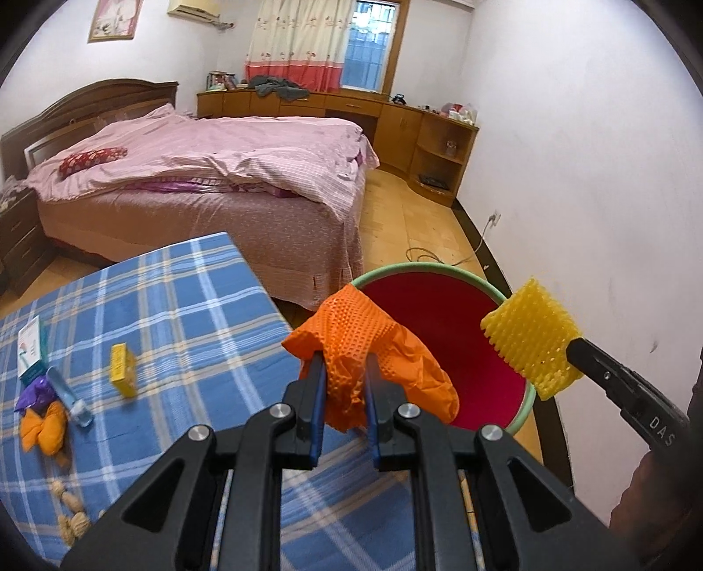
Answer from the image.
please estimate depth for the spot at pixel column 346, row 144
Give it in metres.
1.25 m.
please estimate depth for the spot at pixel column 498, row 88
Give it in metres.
1.38 m.
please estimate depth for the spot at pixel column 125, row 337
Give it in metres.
0.21 m.
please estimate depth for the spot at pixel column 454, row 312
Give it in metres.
0.35 m.
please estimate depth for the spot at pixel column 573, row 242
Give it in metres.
0.79 m.
